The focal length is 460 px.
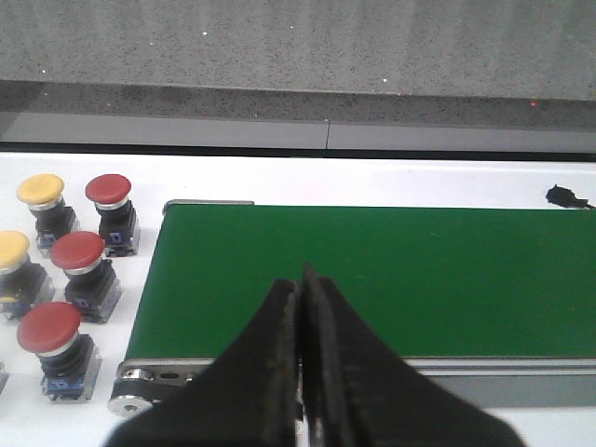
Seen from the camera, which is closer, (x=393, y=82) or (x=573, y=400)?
(x=573, y=400)

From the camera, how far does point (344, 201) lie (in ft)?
1.732

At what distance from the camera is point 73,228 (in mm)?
445

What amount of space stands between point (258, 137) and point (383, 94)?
0.161 metres

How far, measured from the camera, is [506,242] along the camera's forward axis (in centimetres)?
39.1

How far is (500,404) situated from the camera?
35.4 centimetres

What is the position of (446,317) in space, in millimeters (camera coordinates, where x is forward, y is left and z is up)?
(332, -107, -83)

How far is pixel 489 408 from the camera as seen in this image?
356mm

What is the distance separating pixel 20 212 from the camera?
0.487 metres

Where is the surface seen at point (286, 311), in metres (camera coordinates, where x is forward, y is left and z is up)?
(0.099, 0.003, -0.024)

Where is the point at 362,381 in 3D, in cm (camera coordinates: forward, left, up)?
(6.9, -1.0, -2.7)

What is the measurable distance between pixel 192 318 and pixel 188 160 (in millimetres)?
291

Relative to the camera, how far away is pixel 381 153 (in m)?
0.599

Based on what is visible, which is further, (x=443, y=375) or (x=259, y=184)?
(x=259, y=184)

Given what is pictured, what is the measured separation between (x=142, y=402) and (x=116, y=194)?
0.634ft

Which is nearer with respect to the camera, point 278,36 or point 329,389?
point 329,389

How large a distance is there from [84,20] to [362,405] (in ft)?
2.308

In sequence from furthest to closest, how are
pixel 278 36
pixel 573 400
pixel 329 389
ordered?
pixel 278 36
pixel 573 400
pixel 329 389

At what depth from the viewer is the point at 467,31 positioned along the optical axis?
2.262 ft

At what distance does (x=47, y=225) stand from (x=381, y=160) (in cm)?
38.6

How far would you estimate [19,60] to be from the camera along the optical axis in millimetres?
535

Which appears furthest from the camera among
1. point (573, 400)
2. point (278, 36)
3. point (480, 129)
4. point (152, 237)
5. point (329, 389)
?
point (278, 36)

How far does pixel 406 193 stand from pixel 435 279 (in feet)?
0.665
